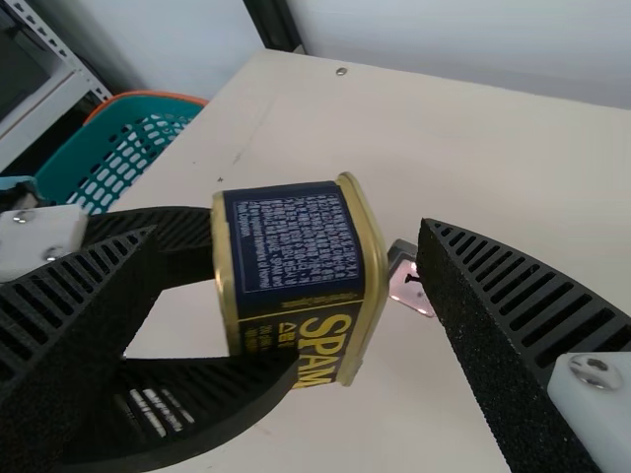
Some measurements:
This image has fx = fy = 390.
From the image, the width of the can at [301, 260] is estimated at 52mm.
Checking the teal basket at [104, 158] against the can at [301, 260], the one with less depth is the can.
